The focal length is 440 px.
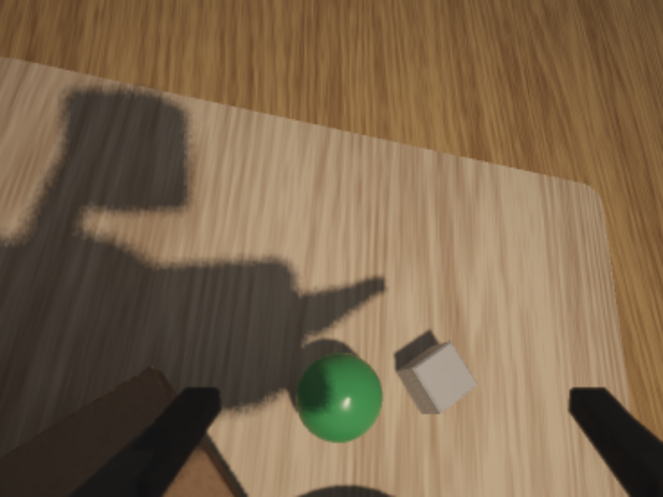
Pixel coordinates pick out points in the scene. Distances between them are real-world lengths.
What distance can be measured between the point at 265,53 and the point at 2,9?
0.144 meters

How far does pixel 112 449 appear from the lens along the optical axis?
7.21 inches

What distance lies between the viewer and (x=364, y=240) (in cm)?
27.5

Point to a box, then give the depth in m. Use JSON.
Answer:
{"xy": [60, 461], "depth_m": 0.179}

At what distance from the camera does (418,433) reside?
0.242m

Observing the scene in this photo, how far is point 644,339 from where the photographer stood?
11.59 inches

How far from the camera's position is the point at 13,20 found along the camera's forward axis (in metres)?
0.277

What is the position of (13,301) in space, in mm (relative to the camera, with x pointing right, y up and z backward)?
(-148, -25, -228)

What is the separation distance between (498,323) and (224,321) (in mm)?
166

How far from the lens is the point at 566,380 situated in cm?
27.1

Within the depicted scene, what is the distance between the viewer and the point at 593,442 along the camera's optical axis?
0.090 m

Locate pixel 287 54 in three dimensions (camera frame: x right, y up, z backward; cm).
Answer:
(-2.8, 13.1, -31.0)

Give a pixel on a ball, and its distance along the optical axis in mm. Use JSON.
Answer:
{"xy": [339, 398], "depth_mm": 199}

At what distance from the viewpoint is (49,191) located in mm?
248

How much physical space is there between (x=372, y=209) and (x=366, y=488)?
0.160 metres

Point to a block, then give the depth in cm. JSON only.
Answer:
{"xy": [436, 379], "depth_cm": 22.6}

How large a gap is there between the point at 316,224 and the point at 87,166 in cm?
12.5
